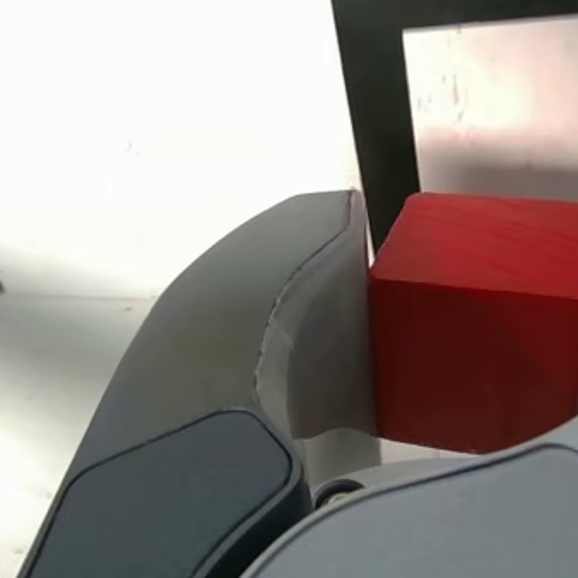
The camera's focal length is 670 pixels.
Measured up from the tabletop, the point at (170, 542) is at 14.3 cm.
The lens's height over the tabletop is 17.5 cm.
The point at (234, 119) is 0.0 cm above the tabletop.
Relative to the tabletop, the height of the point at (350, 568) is 14.4 cm.
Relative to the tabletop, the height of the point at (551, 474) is 13.2 cm.
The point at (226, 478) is 13.5 cm above the tabletop.
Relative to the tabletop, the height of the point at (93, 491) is 13.9 cm.
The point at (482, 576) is 14.3 cm above the tabletop.
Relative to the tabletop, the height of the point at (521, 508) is 13.6 cm.
